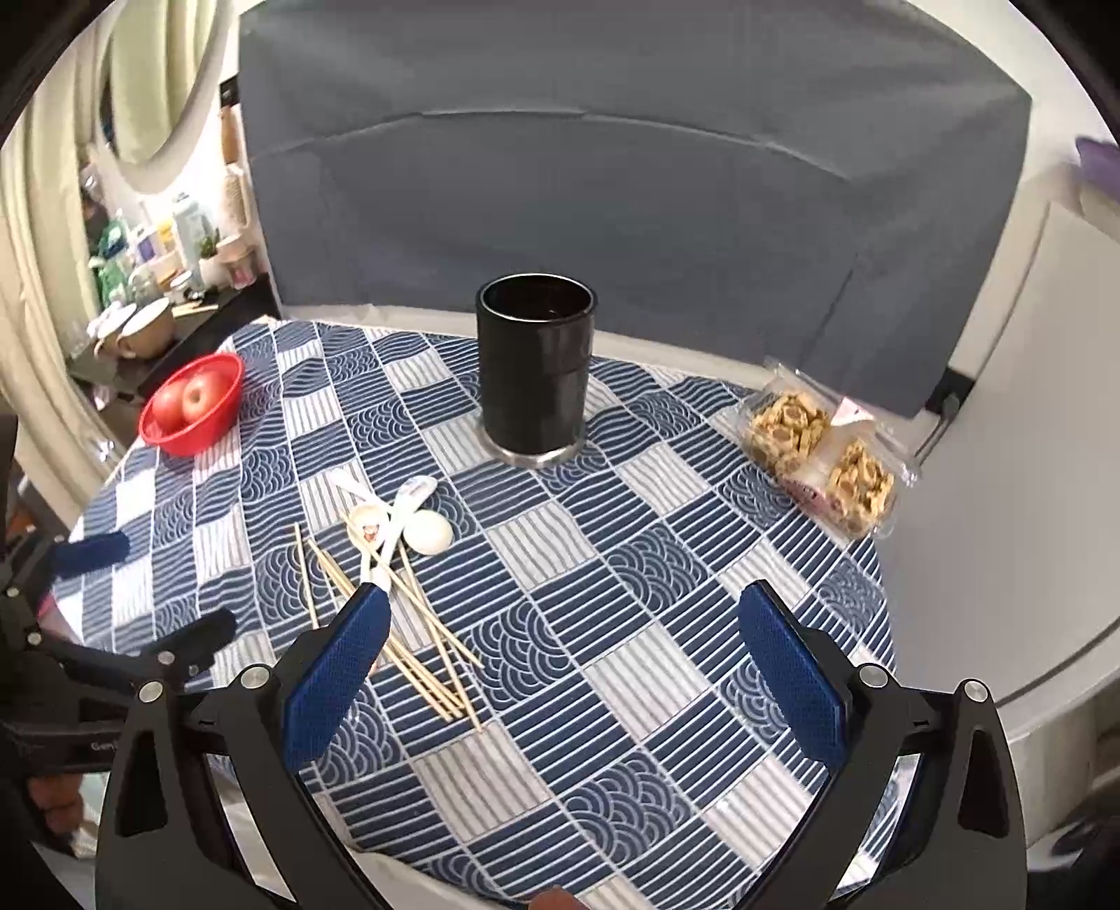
Which way along the image's horizontal axis does the red plastic basket at x=196, y=437 need to go to meet the tall black cylindrical holder at x=554, y=304? Reply with left or right.
Answer: right
Does the width of the tall black cylindrical holder at x=554, y=304 fall short of 200 millimeters?
Answer: yep
